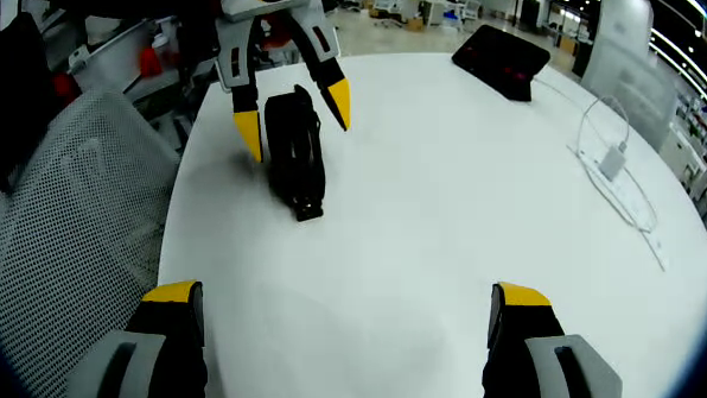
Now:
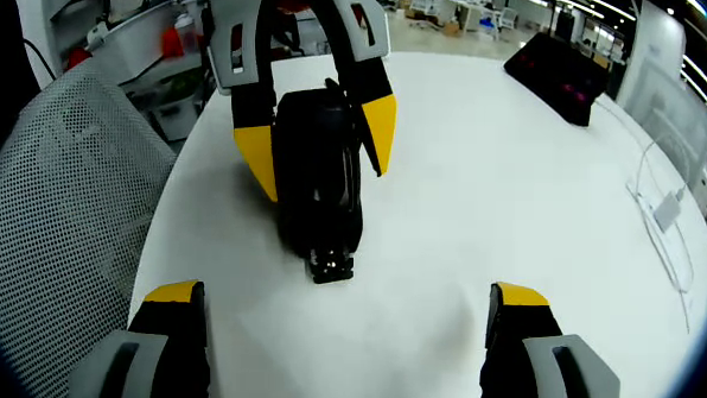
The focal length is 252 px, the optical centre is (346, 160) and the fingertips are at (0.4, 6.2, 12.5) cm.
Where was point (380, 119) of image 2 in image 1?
[340, 94]
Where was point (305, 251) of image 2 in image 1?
[288, 198]
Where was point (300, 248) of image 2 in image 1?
[285, 197]
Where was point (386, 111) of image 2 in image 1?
[343, 88]
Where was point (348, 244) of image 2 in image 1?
[317, 192]
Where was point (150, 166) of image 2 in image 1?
[160, 167]
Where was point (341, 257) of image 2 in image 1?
[314, 200]
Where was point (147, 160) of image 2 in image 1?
[158, 162]
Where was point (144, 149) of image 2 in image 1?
[154, 152]
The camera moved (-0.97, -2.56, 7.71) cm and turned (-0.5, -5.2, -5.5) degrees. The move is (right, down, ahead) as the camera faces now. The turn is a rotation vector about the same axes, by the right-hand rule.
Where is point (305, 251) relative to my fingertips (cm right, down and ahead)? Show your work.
Match in image 1: (288, 198)
Lens distortion: too large to triangulate
Estimated depth ≈ 14.7 cm
Right of the camera ≈ -2.5 cm
Down from the camera ≈ 5.6 cm
Offset = (right, down, depth) − fingertips = (-2.5, 5.6, 14.7) − (0.4, 6.2, 12.5) = (-2.9, -0.6, 2.2) cm
Would closing now pinch that exact spot? no
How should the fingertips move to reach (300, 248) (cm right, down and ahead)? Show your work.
Match in image 1: (285, 197)
Lens distortion: small
With the camera's turn undone = (285, 197) rotated by (0.5, 5.2, 5.5) degrees = (306, 189)
Shift in y = 189 − 248 = -59 px
Pixels from centre = 189 − 160 = 29 px
Depth = (focal length × move down − pixels from centre × move ahead) ÷ shift = (252 × (-2.56) − 29 × 7.71) ÷ (-59) = (-645.12 − 223.59) ÷ (-59) = -868.71 ÷ (-59) = 14.7 cm
Right of the camera ≈ -2.8 cm
Down from the camera ≈ 5.4 cm
Offset = (right, down, depth) − fingertips = (-2.8, 5.4, 14.7) − (0.4, 6.2, 12.5) = (-3.2, -0.8, 2.2) cm
Would closing now pinch that exact spot? no
